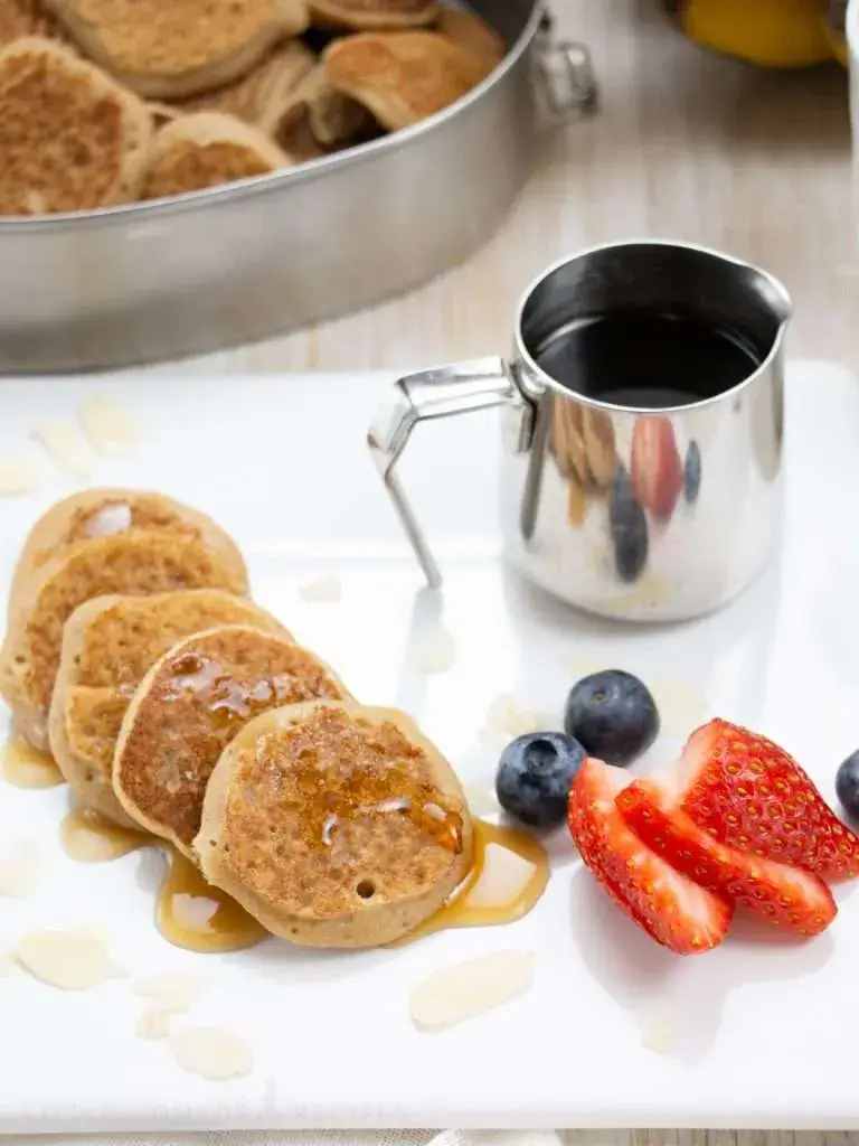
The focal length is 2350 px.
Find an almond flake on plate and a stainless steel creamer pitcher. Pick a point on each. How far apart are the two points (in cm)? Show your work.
Almond flake on plate: at (471, 988), depth ~ 38.0 cm
Stainless steel creamer pitcher: at (623, 447), depth ~ 40.7 cm
Offset in the image plane ~ 9.3 cm
Depth offset = 40.7 - 38.0 = 2.7 cm
Distance = sqrt(offset in the image plane**2 + depth offset**2) = sqrt(9.3**2 + 2.7**2) = 9.7 cm
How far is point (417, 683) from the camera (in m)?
0.433
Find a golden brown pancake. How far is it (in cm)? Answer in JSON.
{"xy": [334, 825], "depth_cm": 38.5}
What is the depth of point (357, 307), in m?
0.535
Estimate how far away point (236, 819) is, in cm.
38.2
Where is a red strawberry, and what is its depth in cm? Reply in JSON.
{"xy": [727, 863], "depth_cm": 37.4}
